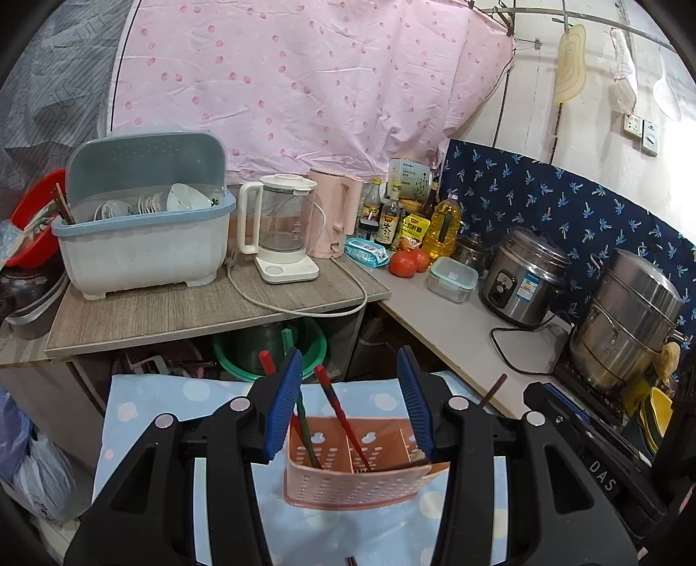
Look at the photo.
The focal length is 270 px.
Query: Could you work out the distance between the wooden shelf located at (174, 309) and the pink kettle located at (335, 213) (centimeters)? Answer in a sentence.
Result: Measured point to point, the wooden shelf located at (174, 309) and the pink kettle located at (335, 213) are 46.4 centimeters apart.
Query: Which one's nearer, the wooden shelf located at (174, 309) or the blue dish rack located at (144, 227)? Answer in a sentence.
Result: Of the wooden shelf located at (174, 309) and the blue dish rack located at (144, 227), the one in front from the camera's view is the blue dish rack.
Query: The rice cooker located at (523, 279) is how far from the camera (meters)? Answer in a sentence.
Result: In this image, the depth of the rice cooker located at (523, 279) is roughly 0.637 meters.
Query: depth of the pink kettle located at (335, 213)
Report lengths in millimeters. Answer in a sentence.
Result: The camera is separated from the pink kettle located at (335, 213) by 701 millimeters.
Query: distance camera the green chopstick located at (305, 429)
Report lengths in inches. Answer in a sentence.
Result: The camera sees the green chopstick located at (305, 429) at a depth of 9.3 inches.
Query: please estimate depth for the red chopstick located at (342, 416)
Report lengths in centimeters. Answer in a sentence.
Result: The z-distance from the camera to the red chopstick located at (342, 416) is 24.0 centimeters.
